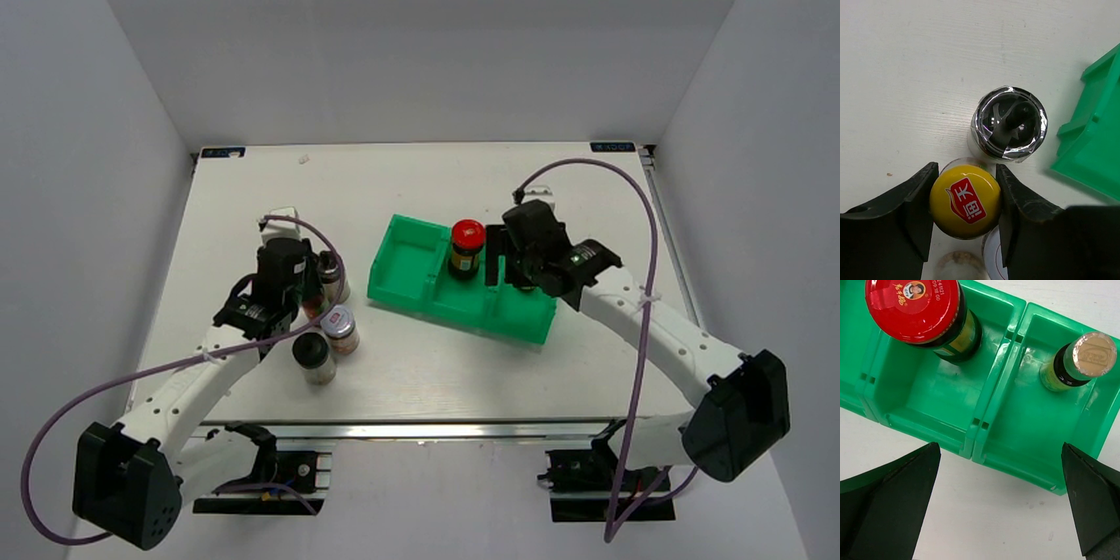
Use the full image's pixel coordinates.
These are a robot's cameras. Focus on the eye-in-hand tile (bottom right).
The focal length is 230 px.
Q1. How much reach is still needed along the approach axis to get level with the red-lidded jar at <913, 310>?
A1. 79 mm

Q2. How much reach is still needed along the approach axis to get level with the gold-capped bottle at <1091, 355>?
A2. 40 mm

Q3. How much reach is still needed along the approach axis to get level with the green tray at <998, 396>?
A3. 78 mm

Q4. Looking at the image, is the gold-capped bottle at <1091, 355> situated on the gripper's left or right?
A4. right

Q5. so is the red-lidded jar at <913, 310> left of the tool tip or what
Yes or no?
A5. yes

